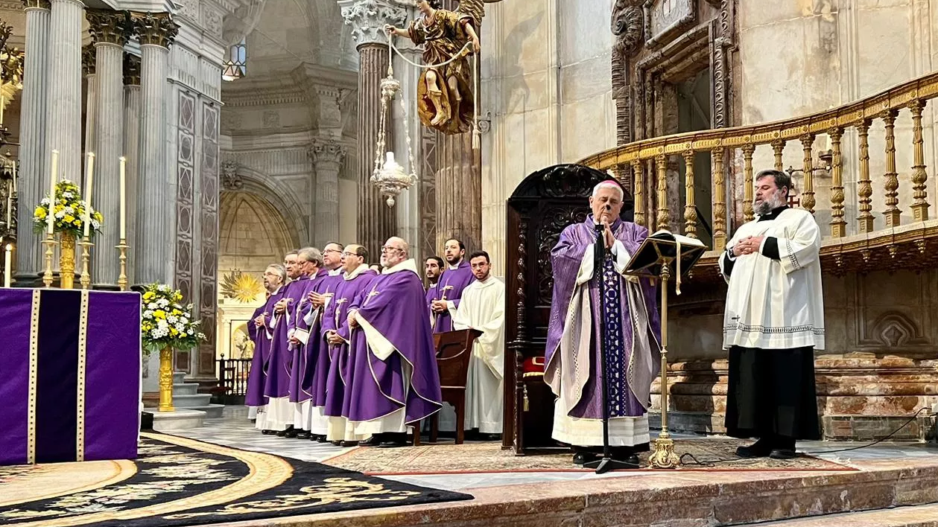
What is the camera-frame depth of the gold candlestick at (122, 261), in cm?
657.2
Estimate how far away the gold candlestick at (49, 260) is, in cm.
608.2
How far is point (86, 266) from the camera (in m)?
6.062
